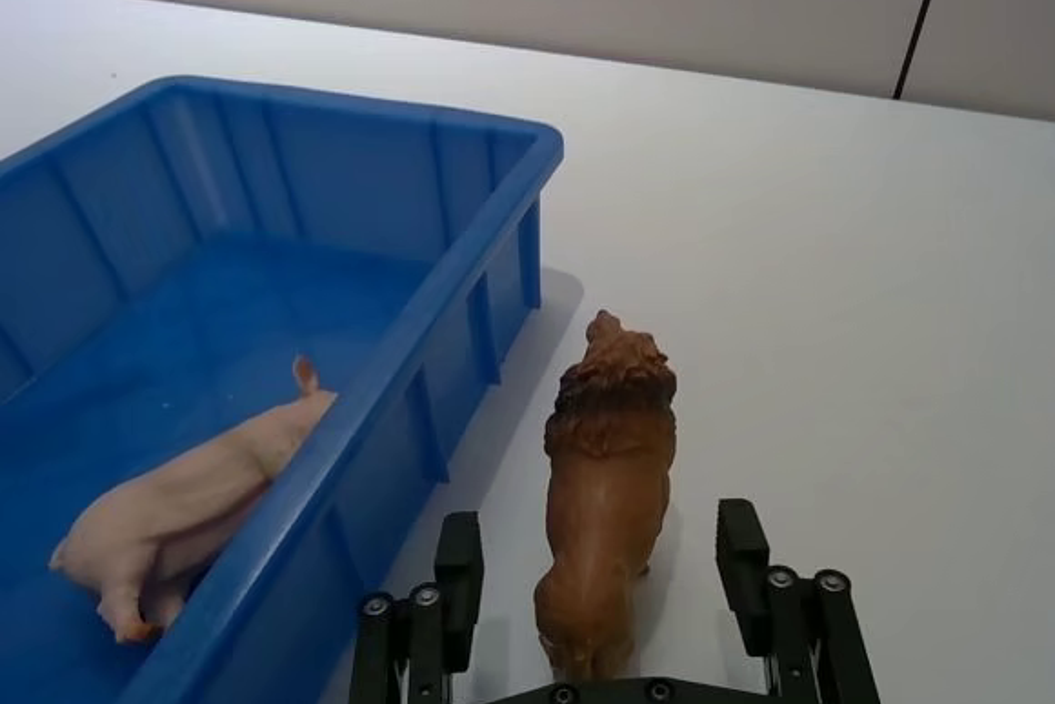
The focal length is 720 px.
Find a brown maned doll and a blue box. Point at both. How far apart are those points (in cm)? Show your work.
Brown maned doll: at (612, 421), depth ≈ 17.4 cm
Blue box: at (208, 230), depth ≈ 32.8 cm
Offset in the image plane ≈ 19.3 cm
Depth offset = 32.8 - 17.4 = 15.4 cm
Distance = √(offset in the image plane² + depth offset²) = √(19.3² + 15.4²) = 24.7 cm
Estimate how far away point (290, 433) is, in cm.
21.5
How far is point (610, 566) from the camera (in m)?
0.16
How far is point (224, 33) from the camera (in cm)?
52.5
